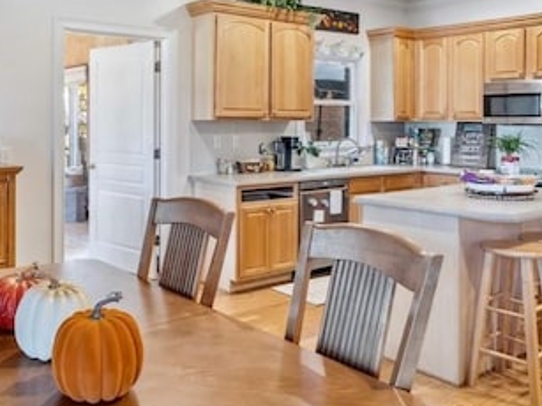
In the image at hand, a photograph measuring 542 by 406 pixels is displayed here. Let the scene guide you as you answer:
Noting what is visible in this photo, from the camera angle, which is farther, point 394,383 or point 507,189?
point 507,189

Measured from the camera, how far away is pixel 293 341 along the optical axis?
1.73 m

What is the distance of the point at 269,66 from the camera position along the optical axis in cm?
530

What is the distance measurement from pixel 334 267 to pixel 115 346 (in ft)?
2.22

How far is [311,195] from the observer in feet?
17.8

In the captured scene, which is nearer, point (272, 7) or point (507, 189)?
point (507, 189)

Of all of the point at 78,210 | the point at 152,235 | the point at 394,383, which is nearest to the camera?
the point at 394,383

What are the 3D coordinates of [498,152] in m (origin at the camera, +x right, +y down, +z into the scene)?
(2.18, -0.52, 6.34)

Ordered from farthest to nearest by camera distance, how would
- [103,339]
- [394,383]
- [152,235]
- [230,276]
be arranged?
[230,276] → [152,235] → [394,383] → [103,339]

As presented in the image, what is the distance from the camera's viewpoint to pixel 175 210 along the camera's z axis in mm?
2206

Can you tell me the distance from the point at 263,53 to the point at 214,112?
0.71m

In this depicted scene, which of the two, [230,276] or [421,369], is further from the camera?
[230,276]

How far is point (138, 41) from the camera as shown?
5022mm

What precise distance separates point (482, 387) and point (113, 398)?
2.63 meters

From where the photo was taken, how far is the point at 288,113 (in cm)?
554

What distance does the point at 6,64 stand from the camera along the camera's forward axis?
3.98 metres

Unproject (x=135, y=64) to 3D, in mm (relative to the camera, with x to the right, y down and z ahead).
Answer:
(-1176, -1198, 5130)

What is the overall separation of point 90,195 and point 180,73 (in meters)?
1.56

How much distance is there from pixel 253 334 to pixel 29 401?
622 mm

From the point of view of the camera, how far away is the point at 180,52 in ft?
16.4

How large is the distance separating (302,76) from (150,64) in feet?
4.66

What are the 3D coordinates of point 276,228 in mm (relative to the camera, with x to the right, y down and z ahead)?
(24, 197, 5146)

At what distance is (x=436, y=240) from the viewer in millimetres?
3395
